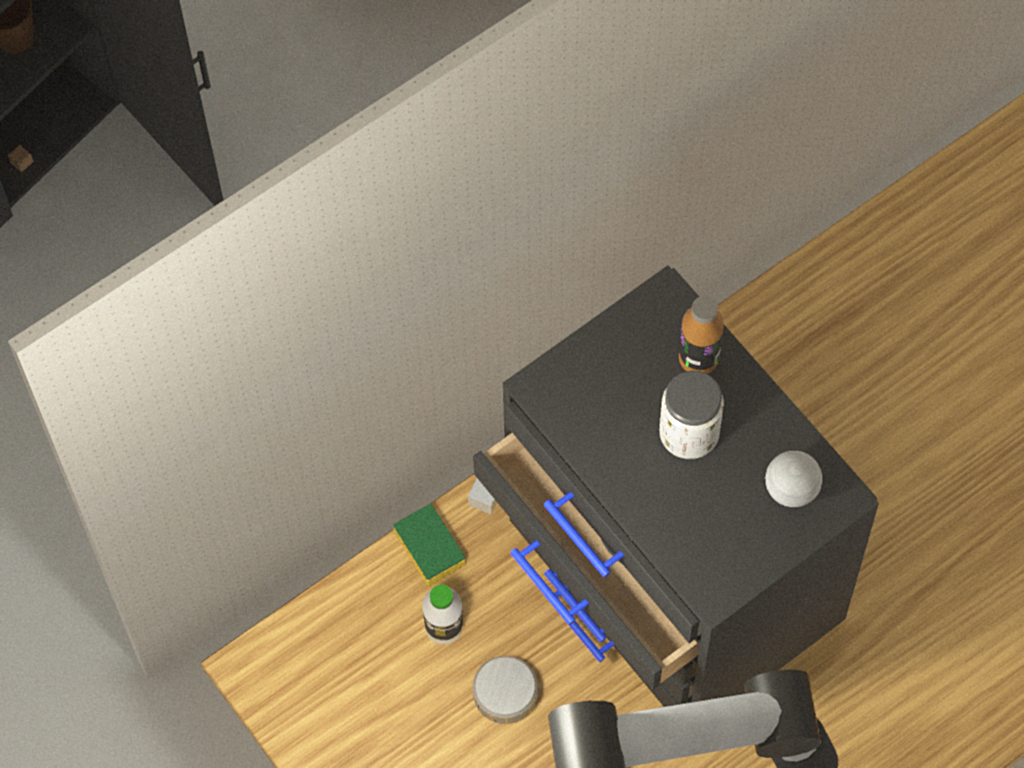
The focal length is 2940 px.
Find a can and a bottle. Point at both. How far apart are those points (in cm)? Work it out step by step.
Can: at (505, 689), depth ≈ 383.0 cm
Bottle: at (701, 336), depth ≈ 348.2 cm
Difference in the image plane ≈ 51.0 cm
Depth difference = 383.0 - 348.2 = 34.8 cm
Total distance = sqrt(difference in the image plane^2 + depth difference^2) = sqrt(51.0^2 + 34.8^2) = 61.7 cm
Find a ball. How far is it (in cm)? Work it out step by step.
Pixel: (793, 478)
Edges: (766, 479), (821, 479)
Size in pixels = 821 - 766 = 55 px
Actual size ≈ 6.5 cm
Distance from the camera = focal length * actual size / size in pixels = 2940 * 6.5 / 55 = 347.5 cm
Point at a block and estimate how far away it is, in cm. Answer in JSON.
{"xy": [481, 498], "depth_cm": 393.8}
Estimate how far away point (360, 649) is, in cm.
389.1
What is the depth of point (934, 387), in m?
4.03
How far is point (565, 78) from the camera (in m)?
3.86
